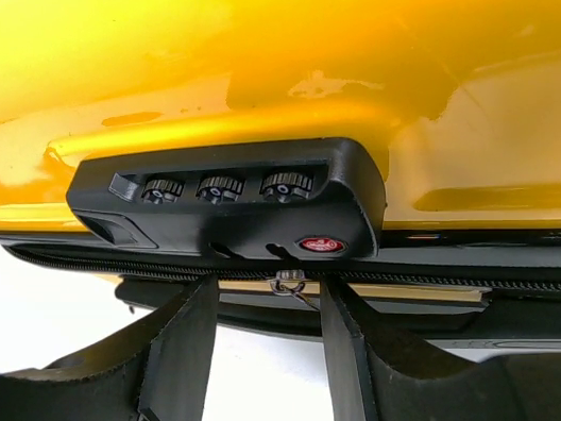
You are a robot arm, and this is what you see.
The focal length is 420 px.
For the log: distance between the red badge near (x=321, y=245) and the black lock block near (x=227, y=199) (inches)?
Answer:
About 1.2 inches apart.
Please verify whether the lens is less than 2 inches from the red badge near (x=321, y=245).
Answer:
Nope
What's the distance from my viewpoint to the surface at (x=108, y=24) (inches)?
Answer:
That's 3.4 inches.
